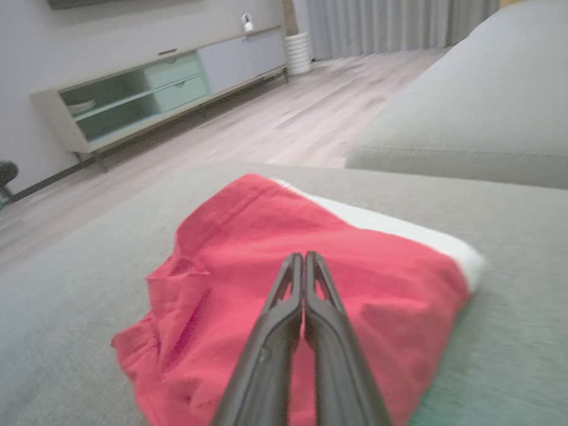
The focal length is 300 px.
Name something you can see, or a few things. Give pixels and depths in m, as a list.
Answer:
- low cabinet (164,96): 2.168 m
- red garment (226,257): 0.170 m

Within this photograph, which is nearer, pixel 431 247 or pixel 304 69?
pixel 431 247

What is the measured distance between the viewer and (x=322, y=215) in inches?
7.67

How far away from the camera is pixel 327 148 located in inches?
57.72

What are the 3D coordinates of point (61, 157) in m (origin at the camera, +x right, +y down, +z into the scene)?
(-1.456, -0.362, 2.061)

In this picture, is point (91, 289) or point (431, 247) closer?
point (431, 247)

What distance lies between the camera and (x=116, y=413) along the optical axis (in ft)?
0.568

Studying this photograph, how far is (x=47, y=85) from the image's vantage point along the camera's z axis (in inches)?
76.86

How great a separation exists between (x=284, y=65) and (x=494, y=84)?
2.773 metres

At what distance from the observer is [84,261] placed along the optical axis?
341 millimetres

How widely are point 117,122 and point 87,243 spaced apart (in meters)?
2.078

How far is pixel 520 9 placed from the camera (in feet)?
4.990

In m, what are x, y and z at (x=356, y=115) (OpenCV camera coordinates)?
(0.425, -0.567, 1.796)

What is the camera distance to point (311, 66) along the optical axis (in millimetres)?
3684

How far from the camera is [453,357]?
5.67 inches

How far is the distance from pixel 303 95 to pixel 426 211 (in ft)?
8.000

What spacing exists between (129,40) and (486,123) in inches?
100.03

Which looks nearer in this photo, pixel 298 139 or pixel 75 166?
pixel 298 139
